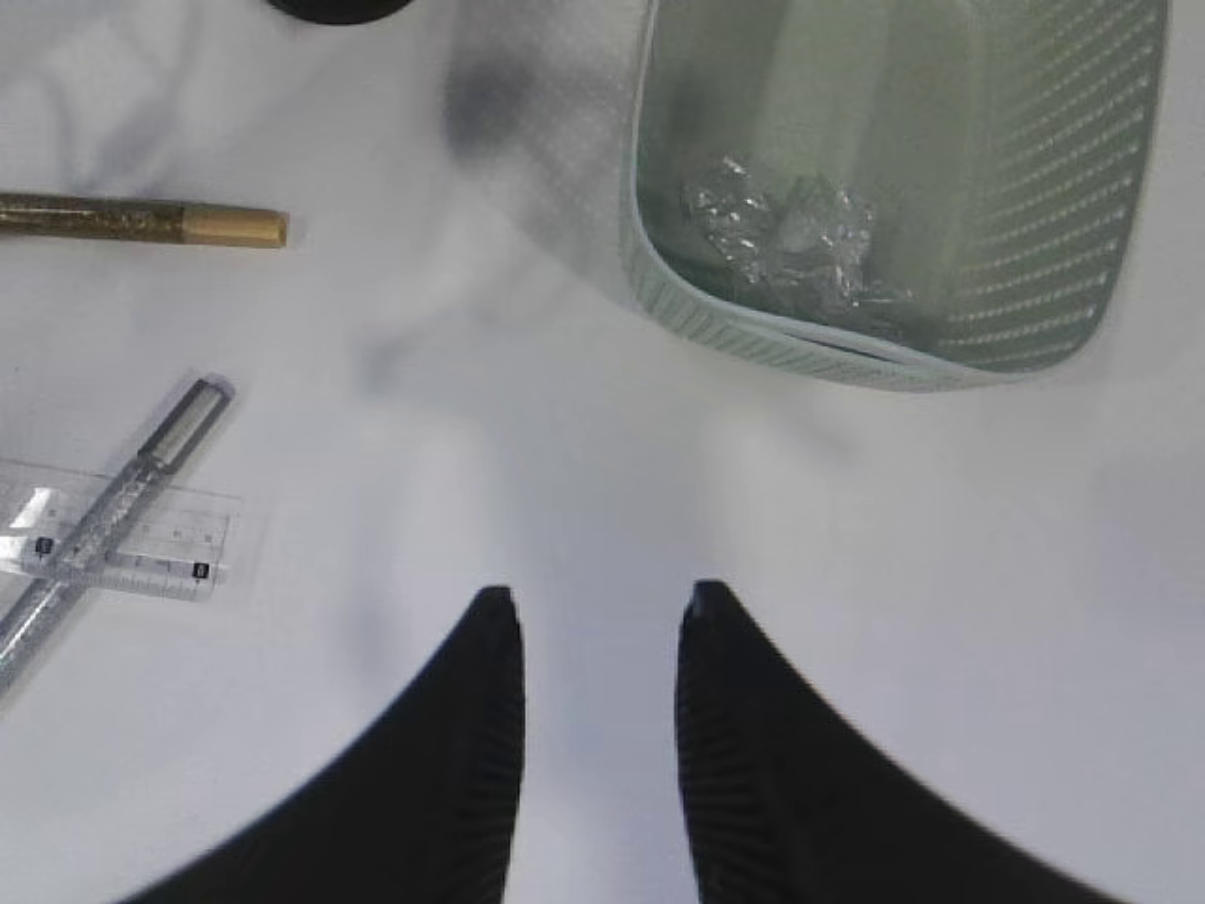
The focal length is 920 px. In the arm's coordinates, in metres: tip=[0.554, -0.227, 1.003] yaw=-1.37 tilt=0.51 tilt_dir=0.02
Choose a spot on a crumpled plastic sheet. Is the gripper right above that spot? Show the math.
Crumpled plastic sheet: at (791, 226)
Going straight down, the gripper lands at: (525, 530)
Offset right in the picture ≈ 0.089 m
Offset up in the picture ≈ 0.104 m
Picture right, in the arm's axes = (cos(yaw), sin(yaw)) = (cos(-1.37), sin(-1.37)) = (0.199, -0.980)
Picture up, in the arm's axes = (-sin(yaw), cos(yaw)) = (0.980, 0.199)
Move = offset right × picture right + offset up × picture up = 0.089 × (0.199, -0.980) + 0.104 × (0.980, 0.199) = (0.120, -0.067) m
Target = tip + move = (0.554, -0.227) + (0.120, -0.067) = (0.674, -0.294) m
Distance to move = √(0.120² + (-0.067)²) = 0.137 m
Lined up (within 0.02 m)? 0.137 ≥ 0.02, so no
